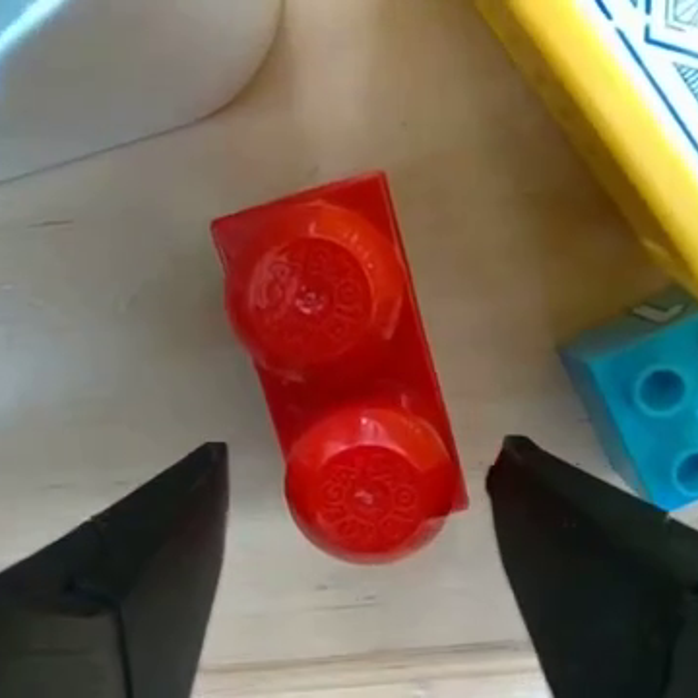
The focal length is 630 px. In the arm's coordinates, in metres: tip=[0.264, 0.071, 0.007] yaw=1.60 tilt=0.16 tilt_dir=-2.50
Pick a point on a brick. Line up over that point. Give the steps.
Brick: at (336, 396)
Where the gripper would land: (361, 420)
Offset right in the image ≈ -0.005 m
Offset up in the image ≈ 0.014 m
Image right, in the arm's axes = (cos(yaw), sin(yaw)) = (cos(1.60), sin(1.60)) = (-0.029, 1.000)
Image up, in the arm's axes = (-sin(yaw), cos(yaw)) = (-1.000, -0.029)
Move = offset right · image right + offset up · image up = -0.005 · (-0.029, 1.000) + 0.014 · (-1.000, -0.029) = (-0.014, -0.005) m
Target = tip + move = (0.264, 0.071) + (-0.014, -0.005) = (0.250, 0.066) m
Distance to move = √((-0.014)² + (-0.005)²) = 0.015 m
Already lined up (within 0.02 m)? 0.015 < 0.02, so yes
